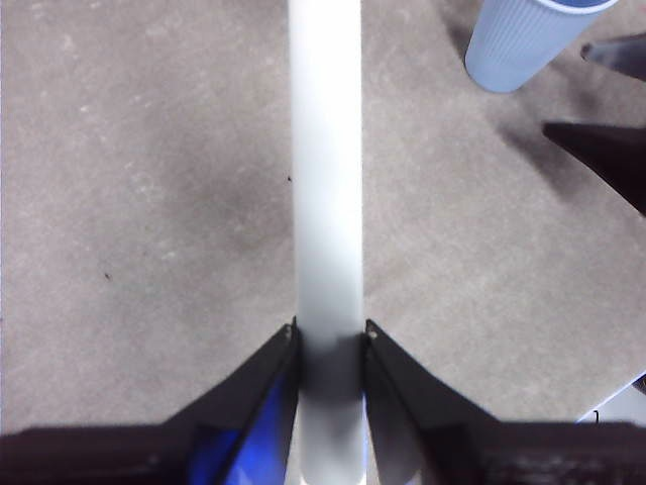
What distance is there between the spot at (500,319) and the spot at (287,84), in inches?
9.8 inches
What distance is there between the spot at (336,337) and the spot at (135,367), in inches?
9.4 inches
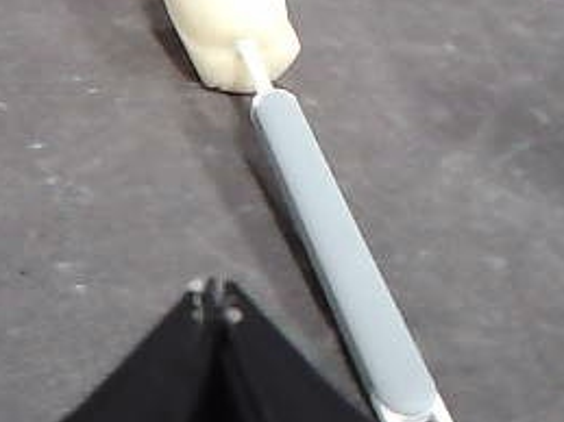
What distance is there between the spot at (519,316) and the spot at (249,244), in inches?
4.0 inches
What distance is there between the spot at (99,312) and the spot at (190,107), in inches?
5.5 inches
